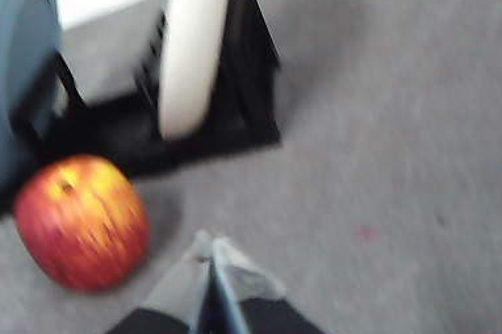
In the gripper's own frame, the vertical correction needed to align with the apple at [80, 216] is 8.5 centimeters down.
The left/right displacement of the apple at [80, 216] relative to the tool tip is 7.2 centimeters left.
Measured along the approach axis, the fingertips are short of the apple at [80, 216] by 17.3 centimeters.
